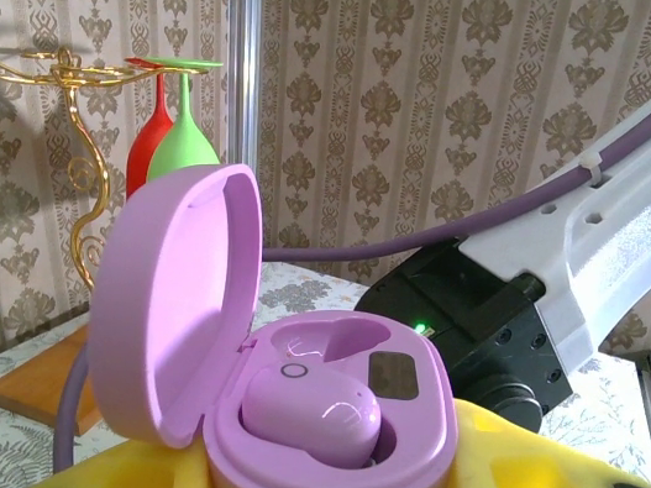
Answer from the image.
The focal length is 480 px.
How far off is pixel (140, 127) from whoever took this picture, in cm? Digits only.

70.7

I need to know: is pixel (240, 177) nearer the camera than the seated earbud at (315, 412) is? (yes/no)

no

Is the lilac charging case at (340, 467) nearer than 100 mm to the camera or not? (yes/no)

yes

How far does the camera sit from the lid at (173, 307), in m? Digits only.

0.080

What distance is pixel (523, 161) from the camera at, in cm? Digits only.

71.1

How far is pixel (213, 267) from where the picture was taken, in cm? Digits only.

9.7

